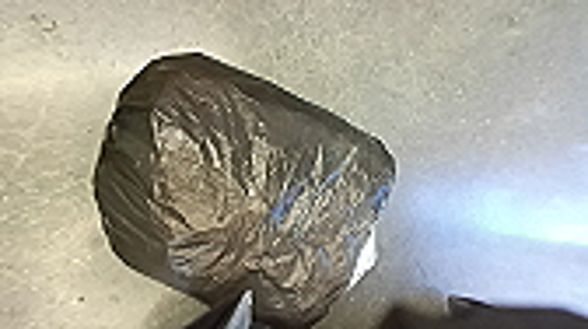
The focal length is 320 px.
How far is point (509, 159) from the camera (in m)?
0.839
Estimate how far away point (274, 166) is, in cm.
34.5
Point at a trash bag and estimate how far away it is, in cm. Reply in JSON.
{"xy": [218, 176], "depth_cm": 32.3}
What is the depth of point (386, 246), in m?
0.654
